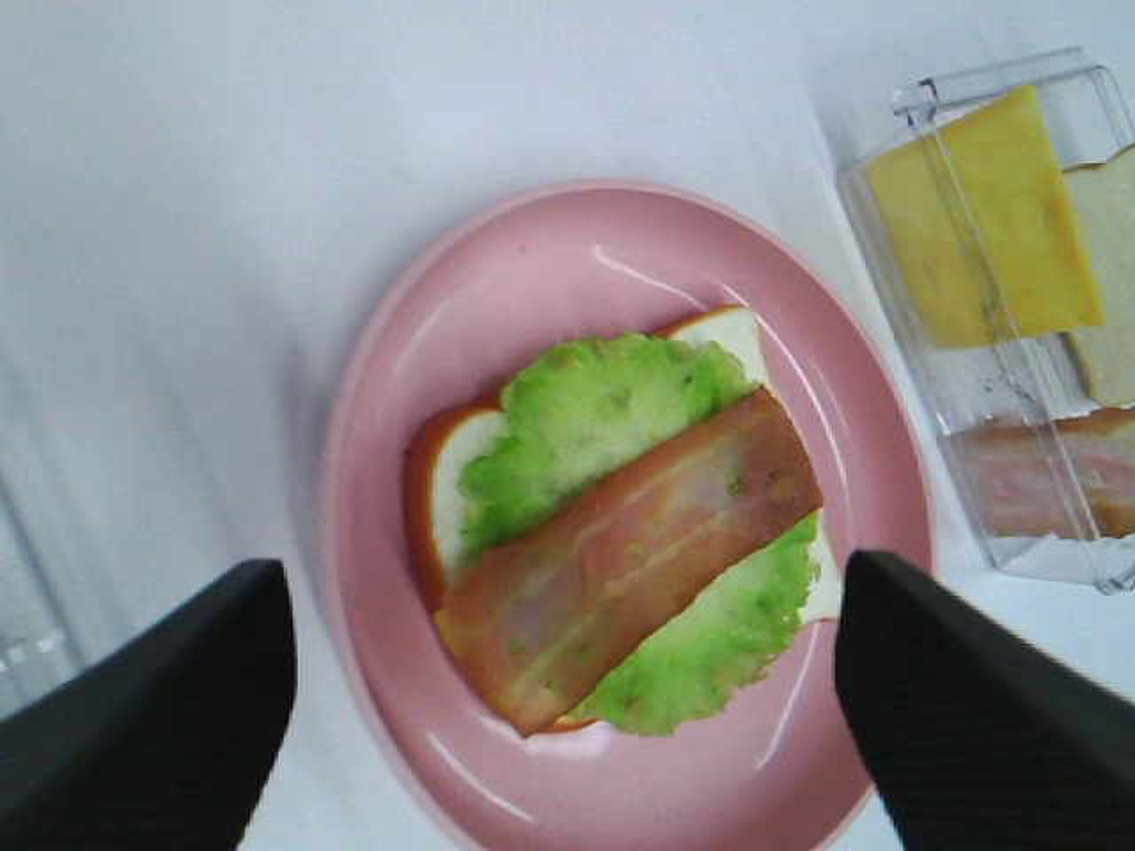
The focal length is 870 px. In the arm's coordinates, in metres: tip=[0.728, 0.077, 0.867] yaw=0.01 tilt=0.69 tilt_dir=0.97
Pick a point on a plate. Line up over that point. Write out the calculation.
Plate: pixel (564, 261)
Where the gripper would land: (359, 584)
Offset right in the picture ≈ 0.063 m
Offset up in the picture ≈ 0.100 m
Picture right, in the arm's axes = (cos(yaw), sin(yaw)) = (cos(0.01), sin(0.01)) = (1.000, 0.010)
Picture up, in the arm's axes = (-sin(yaw), cos(yaw)) = (-0.010, 1.000)
Move = offset right · picture right + offset up · picture up = 0.063 · (1.000, 0.010) + 0.100 · (-0.010, 1.000) = (0.062, 0.101) m
Target = tip + move = (0.728, 0.077) + (0.062, 0.101) = (0.790, 0.178) m
Length of the move = √(0.062² + 0.101²) = 0.119 m
Already lined up (within 0.02 m)? 0.119 ≥ 0.02, so no
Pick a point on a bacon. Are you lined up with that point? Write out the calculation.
Bacon: pixel (557, 603)
Where the gripper would land: (359, 584)
Offset right in the picture ≈ 0.050 m
Offset up in the picture ≈ -0.004 m
Picture right, in the arm's axes = (cos(yaw), sin(yaw)) = (cos(0.01), sin(0.01)) = (1.000, 0.010)
Picture up, in the arm's axes = (-sin(yaw), cos(yaw)) = (-0.010, 1.000)
Move = offset right · picture right + offset up · picture up = 0.050 · (1.000, 0.010) + (-0.004) · (-0.010, 1.000) = (0.050, -0.004) m
Target = tip + move = (0.728, 0.077) + (0.050, -0.004) = (0.778, 0.073) m
Length of the move = √(0.050² + (-0.004)²) = 0.050 m
Lined up (within 0.02 m)? 0.050 ≥ 0.02, so no
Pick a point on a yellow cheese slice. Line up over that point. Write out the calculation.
Yellow cheese slice: pixel (1002, 158)
Where the gripper would land: (359, 584)
Offset right in the picture ≈ 0.198 m
Offset up in the picture ≈ 0.142 m
Picture right, in the arm's axes = (cos(yaw), sin(yaw)) = (cos(0.01), sin(0.01)) = (1.000, 0.010)
Picture up, in the arm's axes = (-sin(yaw), cos(yaw)) = (-0.010, 1.000)
Move = offset right · picture right + offset up · picture up = 0.198 · (1.000, 0.010) + 0.142 · (-0.010, 1.000) = (0.197, 0.144) m
Target = tip + move = (0.728, 0.077) + (0.197, 0.144) = (0.925, 0.221) m
Length of the move = √(0.197² + 0.144²) = 0.244 m
Already lined up (within 0.02 m)? 0.244 ≥ 0.02, so no
